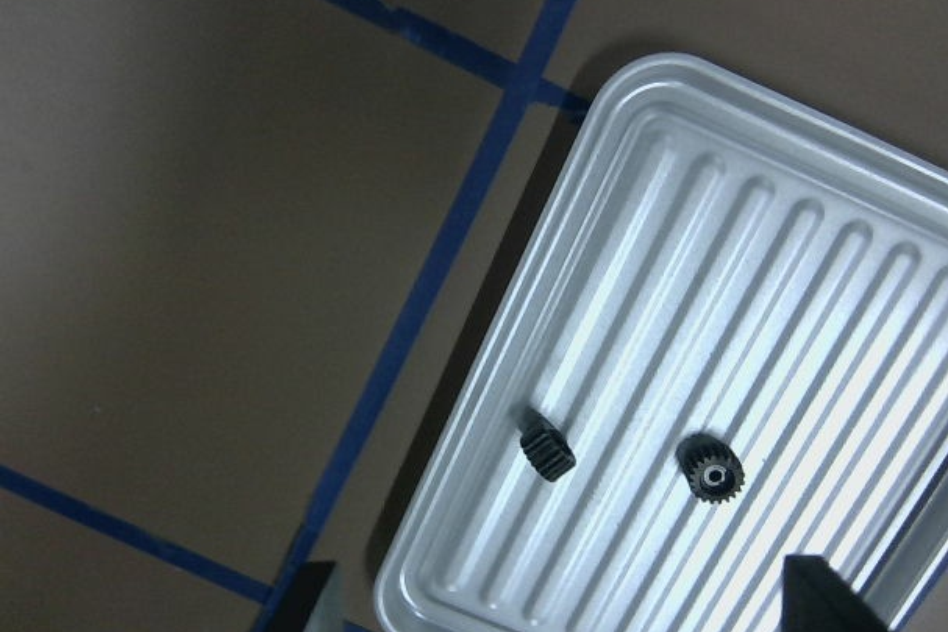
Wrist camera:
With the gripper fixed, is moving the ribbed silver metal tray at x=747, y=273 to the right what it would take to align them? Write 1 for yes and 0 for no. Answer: 0
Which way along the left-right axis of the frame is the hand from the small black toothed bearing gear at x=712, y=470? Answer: left
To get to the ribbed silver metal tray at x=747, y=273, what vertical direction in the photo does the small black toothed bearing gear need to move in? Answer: up
